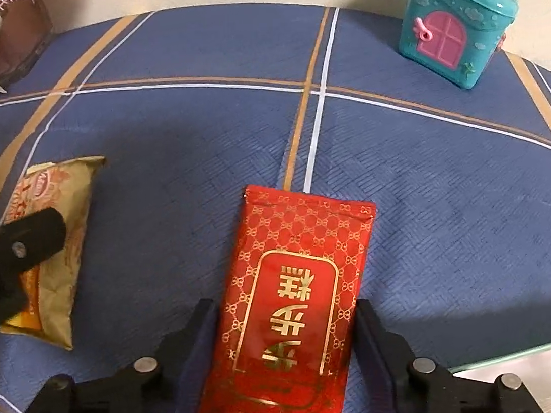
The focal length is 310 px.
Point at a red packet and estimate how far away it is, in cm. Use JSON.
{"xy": [273, 393], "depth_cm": 10.2}
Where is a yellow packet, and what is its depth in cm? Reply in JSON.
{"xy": [61, 186], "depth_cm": 11.9}
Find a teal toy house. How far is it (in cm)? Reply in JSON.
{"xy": [458, 16], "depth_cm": 14.7}
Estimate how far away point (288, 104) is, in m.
0.174
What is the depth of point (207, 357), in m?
0.099
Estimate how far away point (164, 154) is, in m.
0.160
